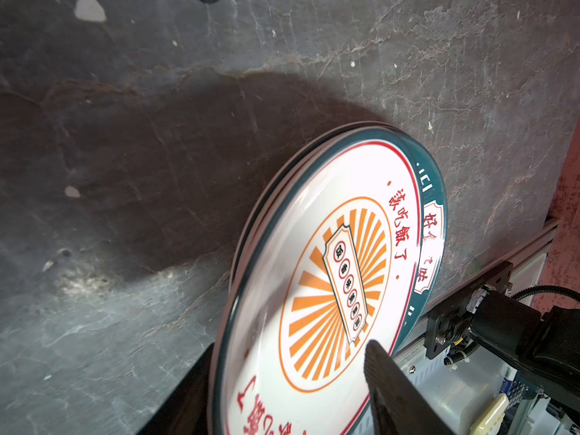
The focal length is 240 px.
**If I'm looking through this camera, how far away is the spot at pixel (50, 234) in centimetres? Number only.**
10.1

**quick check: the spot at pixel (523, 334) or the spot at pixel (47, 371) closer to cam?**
spot at pixel (47, 371)

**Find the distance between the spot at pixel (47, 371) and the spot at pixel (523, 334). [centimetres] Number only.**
40.2

